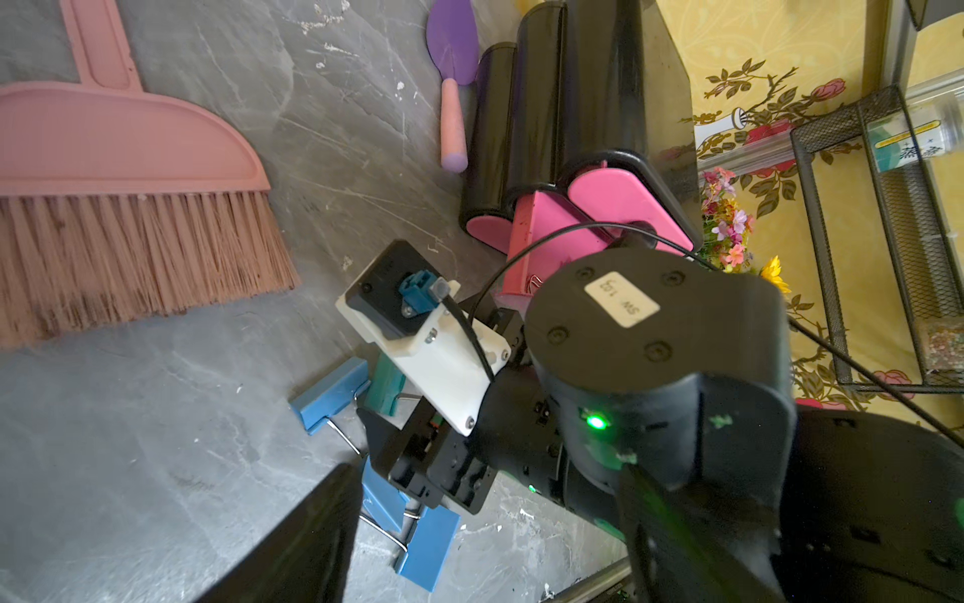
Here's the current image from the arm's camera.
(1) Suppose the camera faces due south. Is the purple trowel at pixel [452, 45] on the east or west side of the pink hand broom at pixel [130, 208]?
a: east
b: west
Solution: b
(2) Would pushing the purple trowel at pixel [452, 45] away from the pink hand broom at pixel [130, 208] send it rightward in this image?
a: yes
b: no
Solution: a
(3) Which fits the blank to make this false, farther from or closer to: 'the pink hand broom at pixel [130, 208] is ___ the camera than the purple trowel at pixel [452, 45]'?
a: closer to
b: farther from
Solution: b
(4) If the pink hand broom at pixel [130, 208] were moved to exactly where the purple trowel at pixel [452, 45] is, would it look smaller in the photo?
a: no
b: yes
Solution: b
